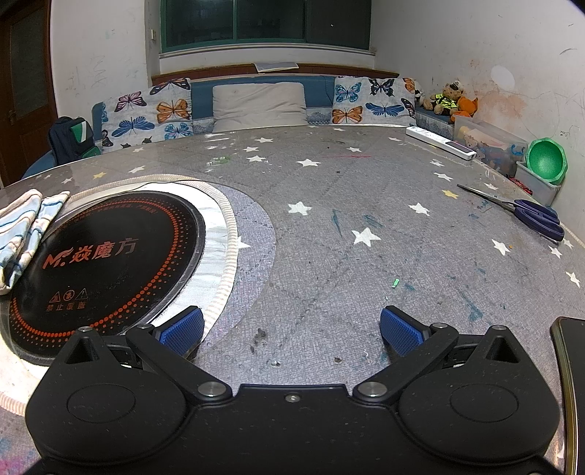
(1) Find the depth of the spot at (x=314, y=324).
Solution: 6.0 inches
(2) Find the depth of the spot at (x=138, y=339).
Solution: 2.9 inches
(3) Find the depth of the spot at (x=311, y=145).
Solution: 16.1 inches
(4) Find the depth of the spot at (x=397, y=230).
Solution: 9.0 inches
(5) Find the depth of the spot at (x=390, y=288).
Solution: 6.9 inches
